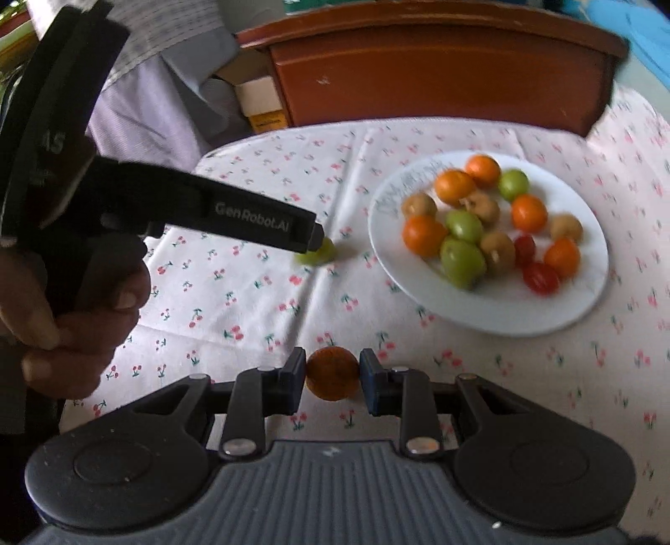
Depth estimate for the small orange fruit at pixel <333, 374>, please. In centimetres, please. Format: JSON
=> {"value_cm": 13.5}
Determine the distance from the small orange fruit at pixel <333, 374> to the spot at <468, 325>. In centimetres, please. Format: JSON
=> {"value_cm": 9.3}
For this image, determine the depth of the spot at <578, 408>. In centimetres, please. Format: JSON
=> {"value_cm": 13.3}
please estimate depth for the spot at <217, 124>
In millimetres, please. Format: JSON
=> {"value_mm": 535}
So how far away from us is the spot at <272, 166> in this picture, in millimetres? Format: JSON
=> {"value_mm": 365}
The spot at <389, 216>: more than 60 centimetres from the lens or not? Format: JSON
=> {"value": false}
